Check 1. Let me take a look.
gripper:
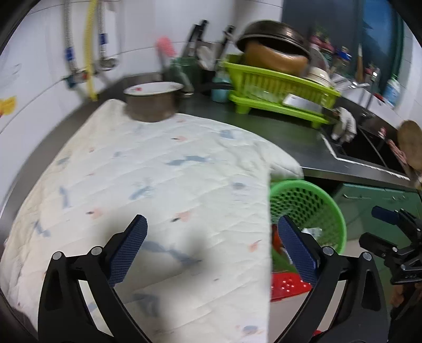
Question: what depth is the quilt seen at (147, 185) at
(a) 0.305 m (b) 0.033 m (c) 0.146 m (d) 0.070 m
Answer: a

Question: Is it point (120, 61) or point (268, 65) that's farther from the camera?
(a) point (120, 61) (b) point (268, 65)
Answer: a

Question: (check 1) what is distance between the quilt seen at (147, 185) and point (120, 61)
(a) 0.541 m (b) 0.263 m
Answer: a

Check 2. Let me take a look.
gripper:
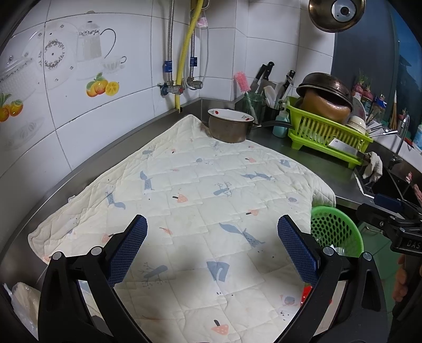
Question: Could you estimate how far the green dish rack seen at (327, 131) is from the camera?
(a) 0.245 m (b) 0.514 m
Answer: b

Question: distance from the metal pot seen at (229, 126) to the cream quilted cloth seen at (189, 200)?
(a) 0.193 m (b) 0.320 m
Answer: b

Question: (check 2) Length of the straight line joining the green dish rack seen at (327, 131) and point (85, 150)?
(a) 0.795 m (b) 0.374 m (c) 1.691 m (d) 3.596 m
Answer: a

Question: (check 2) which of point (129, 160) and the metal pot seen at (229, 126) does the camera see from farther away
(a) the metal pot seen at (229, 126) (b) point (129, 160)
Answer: a

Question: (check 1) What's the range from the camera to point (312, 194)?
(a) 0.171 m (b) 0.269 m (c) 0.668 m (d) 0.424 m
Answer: d

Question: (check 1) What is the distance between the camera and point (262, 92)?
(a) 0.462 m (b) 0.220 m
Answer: a

